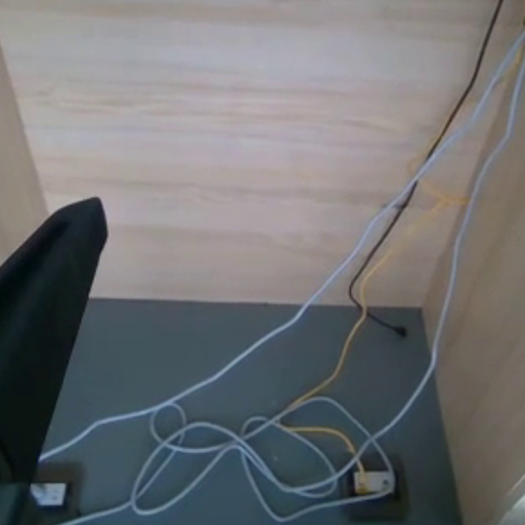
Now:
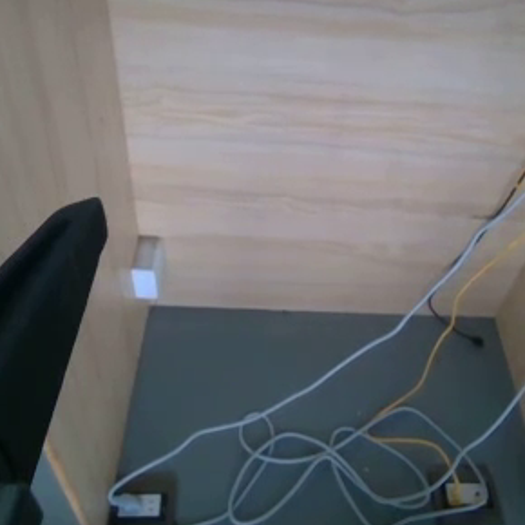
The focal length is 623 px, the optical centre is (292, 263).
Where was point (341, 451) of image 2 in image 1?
[250, 440]
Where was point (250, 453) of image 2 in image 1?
[159, 442]
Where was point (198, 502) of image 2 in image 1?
[102, 491]
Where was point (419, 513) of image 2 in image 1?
[324, 501]
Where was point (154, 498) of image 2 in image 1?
[59, 487]
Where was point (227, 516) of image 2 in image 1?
[129, 505]
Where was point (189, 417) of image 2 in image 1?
[101, 405]
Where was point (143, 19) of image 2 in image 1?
[22, 8]
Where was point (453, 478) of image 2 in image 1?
[358, 466]
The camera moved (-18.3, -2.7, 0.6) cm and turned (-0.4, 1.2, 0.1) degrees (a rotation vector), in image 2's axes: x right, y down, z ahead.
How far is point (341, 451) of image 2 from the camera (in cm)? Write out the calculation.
Same point in image 1: (250, 440)
Lens distortion: small
Corrected for the turn = (250, 440) rotated by (0.4, -1.2, -0.1) degrees = (237, 436)
Disparity in x = 237 - 341 = -104 px
Pixels from centre = 237 - 292 = -55 px
Depth = (focal length * move right - pixels from centre * move ahead) / disparity = (623 * (-18.3) - (-55) * 0.6) / (-104) = (-11400.9 - (-33)) / (-104) = -11367.9 / (-104) = 109.3 cm
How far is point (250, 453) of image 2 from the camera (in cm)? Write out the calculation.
Same point in image 1: (159, 442)
Lens distortion: small
Corrected for the turn = (159, 442) rotated by (0.4, -1.2, -0.1) degrees = (146, 438)
Disparity in x = 146 - 250 = -104 px
Pixels from centre = 146 - 292 = -146 px
Depth = (focal length * move right - pixels from centre * move ahead) / disparity = (623 * (-18.3) - (-146) * 0.6) / (-104) = (-11400.9 - (-87.6)) / (-104) = -11313.3 / (-104) = 108.8 cm
